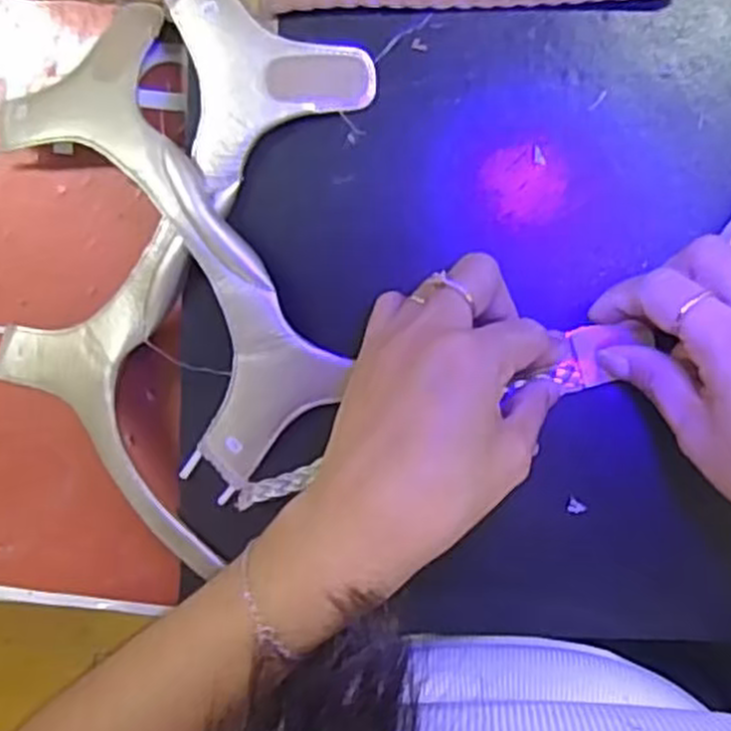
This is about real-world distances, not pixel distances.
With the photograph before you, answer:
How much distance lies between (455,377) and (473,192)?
10.8 centimetres

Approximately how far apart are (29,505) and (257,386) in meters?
0.144

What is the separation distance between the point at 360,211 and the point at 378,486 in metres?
0.132

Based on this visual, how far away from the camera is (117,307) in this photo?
1.177 feet

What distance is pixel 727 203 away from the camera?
13.03 inches

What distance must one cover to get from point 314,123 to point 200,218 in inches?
2.49

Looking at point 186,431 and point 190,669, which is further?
point 186,431

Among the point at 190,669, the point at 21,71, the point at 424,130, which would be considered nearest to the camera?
the point at 190,669

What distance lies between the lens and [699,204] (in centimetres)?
33.2

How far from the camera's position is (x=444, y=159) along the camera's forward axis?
1.118 feet

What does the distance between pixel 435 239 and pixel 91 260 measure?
0.167m

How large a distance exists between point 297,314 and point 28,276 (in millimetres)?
142

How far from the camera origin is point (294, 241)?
0.346 m

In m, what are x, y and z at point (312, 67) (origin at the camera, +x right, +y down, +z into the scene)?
(-0.022, -0.126, 0.335)

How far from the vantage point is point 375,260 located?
1.141ft

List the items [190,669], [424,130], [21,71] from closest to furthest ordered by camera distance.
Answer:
[190,669], [424,130], [21,71]

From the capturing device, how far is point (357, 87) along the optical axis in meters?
0.337

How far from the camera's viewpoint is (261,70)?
1.103ft

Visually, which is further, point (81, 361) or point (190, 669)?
point (81, 361)

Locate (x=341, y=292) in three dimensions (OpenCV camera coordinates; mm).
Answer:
(-10, -32, 347)

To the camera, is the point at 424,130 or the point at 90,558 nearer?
the point at 424,130

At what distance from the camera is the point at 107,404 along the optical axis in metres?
0.364

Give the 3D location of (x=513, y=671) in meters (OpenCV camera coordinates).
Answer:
(0.061, 0.125, 0.319)
